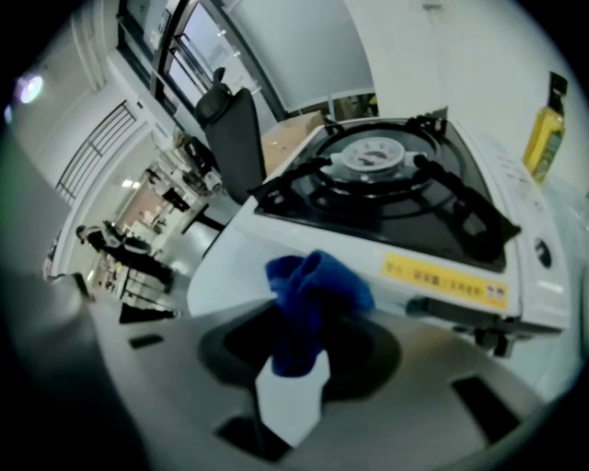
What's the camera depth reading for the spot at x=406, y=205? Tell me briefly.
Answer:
Maybe 3 in.
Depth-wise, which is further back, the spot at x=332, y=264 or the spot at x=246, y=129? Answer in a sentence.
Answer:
The spot at x=246, y=129, it's more distant.
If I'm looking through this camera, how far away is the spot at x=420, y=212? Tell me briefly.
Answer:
Somewhere near 3 in.
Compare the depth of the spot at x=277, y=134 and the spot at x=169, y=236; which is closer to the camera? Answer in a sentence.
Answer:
Pretty sure it's the spot at x=277, y=134.
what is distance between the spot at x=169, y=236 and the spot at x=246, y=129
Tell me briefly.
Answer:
Straight line: 177 in.
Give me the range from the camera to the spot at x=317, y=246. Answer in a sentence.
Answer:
The depth is 4 in.
